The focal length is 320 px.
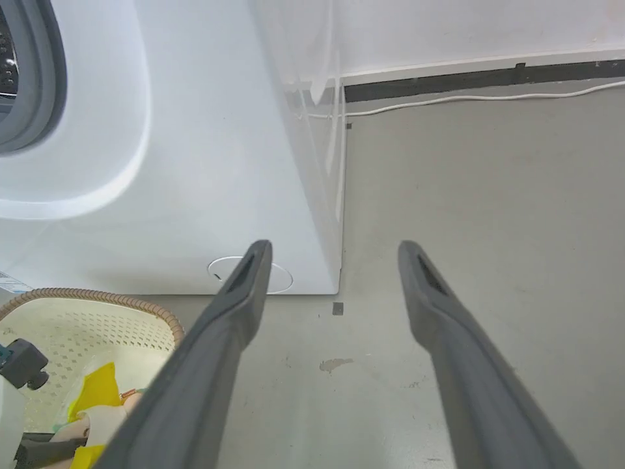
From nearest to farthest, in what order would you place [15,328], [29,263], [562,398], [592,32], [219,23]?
1. [219,23]
2. [562,398]
3. [15,328]
4. [29,263]
5. [592,32]

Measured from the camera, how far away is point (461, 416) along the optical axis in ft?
0.210

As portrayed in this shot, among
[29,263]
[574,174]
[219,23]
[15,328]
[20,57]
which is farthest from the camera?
[574,174]

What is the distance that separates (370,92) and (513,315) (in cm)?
59.0

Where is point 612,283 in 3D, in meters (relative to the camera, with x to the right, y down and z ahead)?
(0.429, 0.071, 0.427)

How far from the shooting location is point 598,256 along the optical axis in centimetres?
45.4

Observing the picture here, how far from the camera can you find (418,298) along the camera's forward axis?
3.44 inches

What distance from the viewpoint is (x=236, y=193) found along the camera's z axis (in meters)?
0.297

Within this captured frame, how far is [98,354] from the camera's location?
50.8 cm

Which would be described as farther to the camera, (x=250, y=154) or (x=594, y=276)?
(x=594, y=276)

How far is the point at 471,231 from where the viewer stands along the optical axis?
522 millimetres

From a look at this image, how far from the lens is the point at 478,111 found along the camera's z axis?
679 millimetres

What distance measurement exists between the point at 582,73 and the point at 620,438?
2.320ft

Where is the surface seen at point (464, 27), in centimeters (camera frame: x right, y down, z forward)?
(30.9, -42.3, 62.3)

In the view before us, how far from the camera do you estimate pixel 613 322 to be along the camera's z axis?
1.310 feet

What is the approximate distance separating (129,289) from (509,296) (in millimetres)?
578

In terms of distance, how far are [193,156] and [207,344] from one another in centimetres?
22.4

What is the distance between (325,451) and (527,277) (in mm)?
373

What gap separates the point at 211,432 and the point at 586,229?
0.620 metres

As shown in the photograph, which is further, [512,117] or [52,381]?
[512,117]

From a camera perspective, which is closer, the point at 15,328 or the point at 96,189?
the point at 96,189

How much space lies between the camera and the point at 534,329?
41.7 centimetres

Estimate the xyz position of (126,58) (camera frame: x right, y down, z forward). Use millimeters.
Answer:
(-128, -121, 219)
